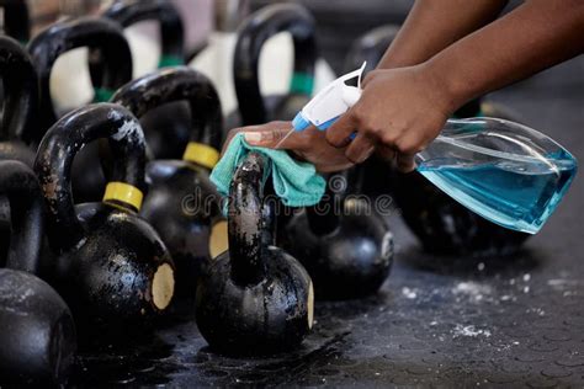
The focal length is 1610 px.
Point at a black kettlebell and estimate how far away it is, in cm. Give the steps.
Location: (184, 177)
Endpoints: (171, 69), (194, 293)
Span in the image = sqrt((194 - 171)^2 + (293 - 69)^2) = 225 px
Real span: about 27.0 cm
Depth = focal length * real span / span in the image = 1610 * 27.0 / 225 = 193.2 cm
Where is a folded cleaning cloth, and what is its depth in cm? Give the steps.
Location: (280, 169)
Endpoints: (221, 159), (324, 188)
Span in the image = sqrt((324 - 221)^2 + (188 - 159)^2) = 107 px
Real span: about 11.6 cm
Depth = focal length * real span / span in the image = 1610 * 11.6 / 107 = 174.5 cm
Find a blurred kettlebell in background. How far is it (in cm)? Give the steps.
Location: (102, 91)
Endpoints: (80, 20), (85, 200)
Span in the image = sqrt((85 - 80)^2 + (200 - 20)^2) = 180 px
Real span: about 22.7 cm
Depth = focal length * real span / span in the image = 1610 * 22.7 / 180 = 203.0 cm
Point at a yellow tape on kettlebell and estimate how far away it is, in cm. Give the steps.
Location: (123, 193)
Endpoints: (106, 188), (141, 200)
Span in the image = sqrt((141 - 106)^2 + (200 - 188)^2) = 37 px
Real span: about 4.1 cm
Depth = focal length * real span / span in the image = 1610 * 4.1 / 37 = 178.4 cm
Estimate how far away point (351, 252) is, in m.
1.928
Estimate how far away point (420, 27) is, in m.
1.787
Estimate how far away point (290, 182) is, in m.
1.737
